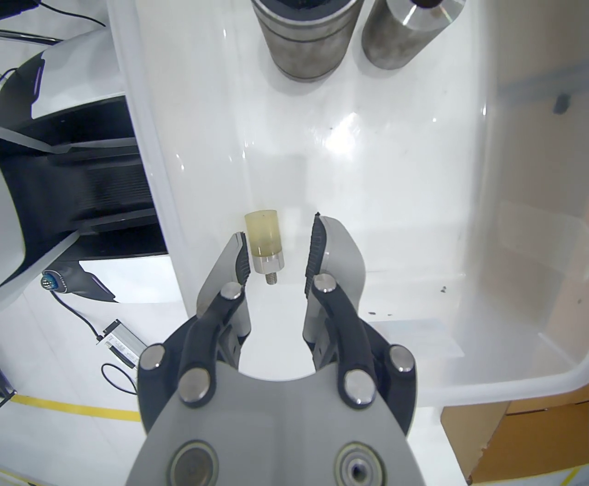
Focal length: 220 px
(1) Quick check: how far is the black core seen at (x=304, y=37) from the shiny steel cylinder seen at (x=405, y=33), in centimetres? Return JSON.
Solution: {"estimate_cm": 6}
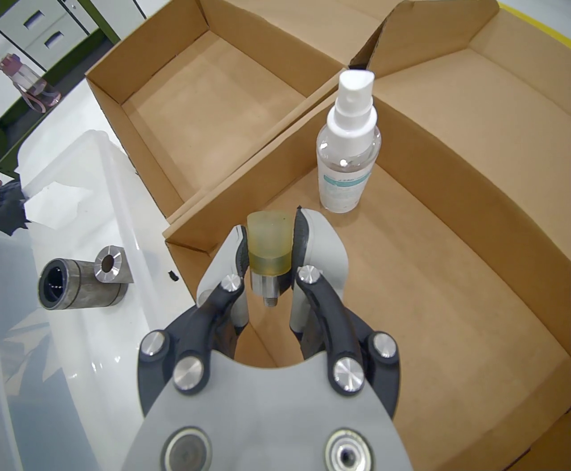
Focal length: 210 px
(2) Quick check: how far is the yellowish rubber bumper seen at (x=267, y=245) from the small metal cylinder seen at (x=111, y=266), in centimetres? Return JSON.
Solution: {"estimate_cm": 21}
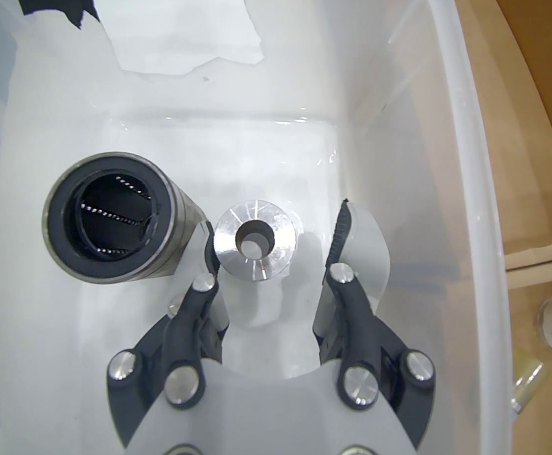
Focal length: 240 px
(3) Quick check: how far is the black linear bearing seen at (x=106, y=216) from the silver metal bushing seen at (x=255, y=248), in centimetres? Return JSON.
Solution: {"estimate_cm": 7}
